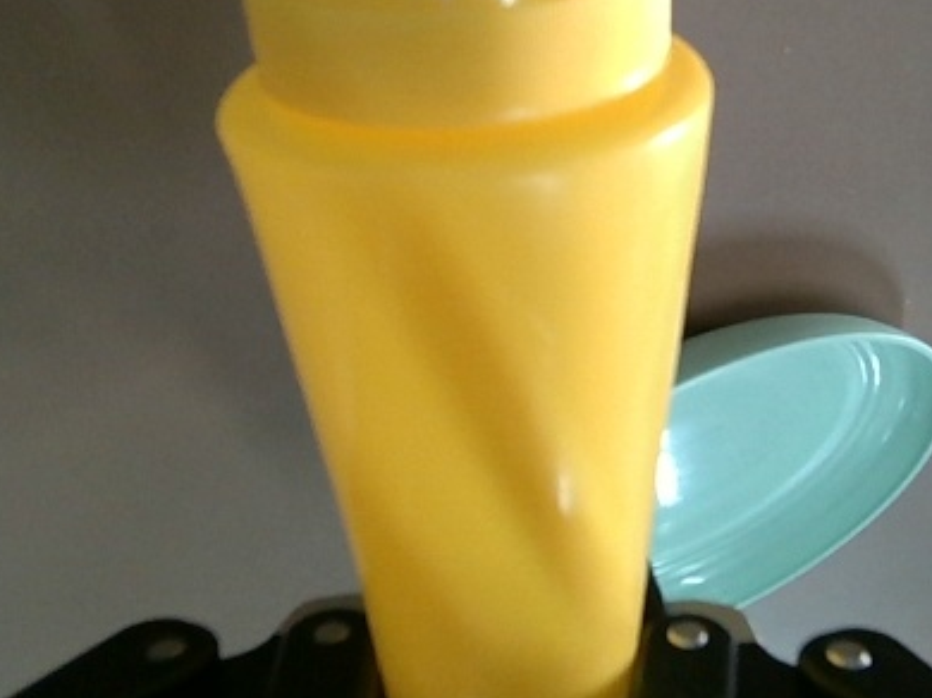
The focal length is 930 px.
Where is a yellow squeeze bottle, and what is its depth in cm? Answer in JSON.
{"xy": [464, 120], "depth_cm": 6.7}
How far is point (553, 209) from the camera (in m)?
0.068
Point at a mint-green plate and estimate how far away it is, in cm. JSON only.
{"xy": [804, 414], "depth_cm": 35.8}
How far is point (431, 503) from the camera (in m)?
0.081
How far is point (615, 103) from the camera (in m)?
0.072
